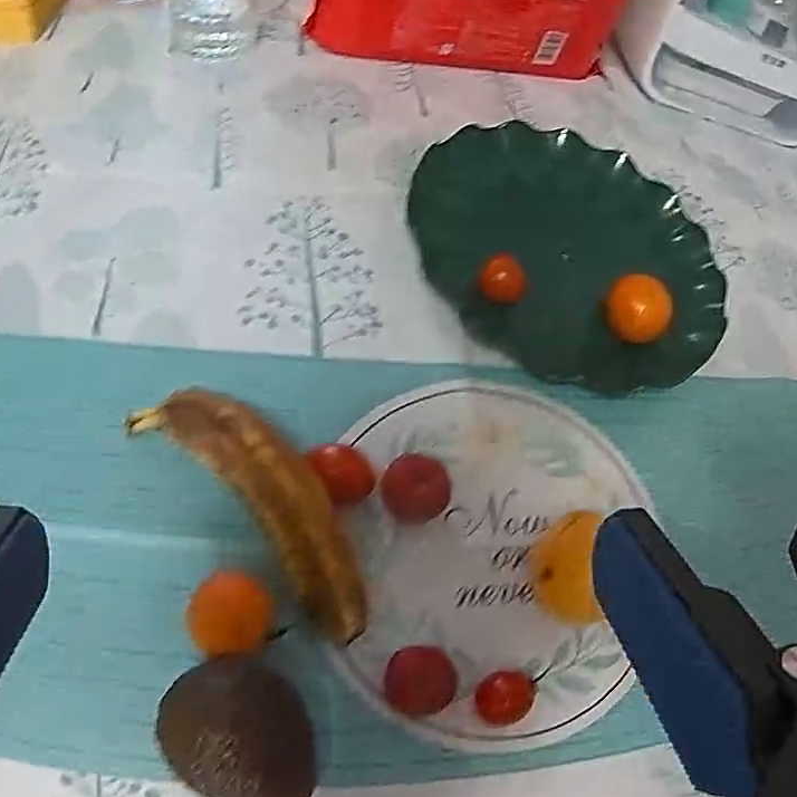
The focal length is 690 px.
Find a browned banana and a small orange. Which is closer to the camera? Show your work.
Browned banana: pixel (226, 432), depth ~ 30.5 cm
Small orange: pixel (641, 310), depth ~ 39.5 cm
Compare the depths: 30.5 < 39.5
Answer: browned banana
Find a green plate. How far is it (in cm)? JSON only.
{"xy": [554, 200], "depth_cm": 48.6}
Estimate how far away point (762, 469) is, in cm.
37.4
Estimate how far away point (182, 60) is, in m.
0.552
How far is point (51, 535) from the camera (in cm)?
30.8
